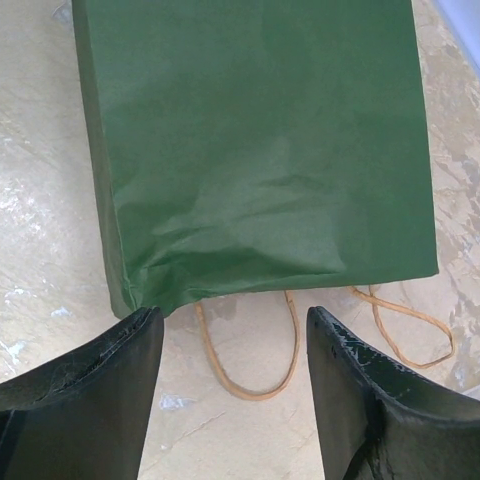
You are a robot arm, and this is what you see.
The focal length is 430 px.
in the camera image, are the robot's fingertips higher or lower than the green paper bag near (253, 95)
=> lower
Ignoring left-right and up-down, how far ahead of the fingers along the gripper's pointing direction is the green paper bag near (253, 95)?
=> 14.5 cm
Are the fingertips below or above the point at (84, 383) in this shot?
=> above
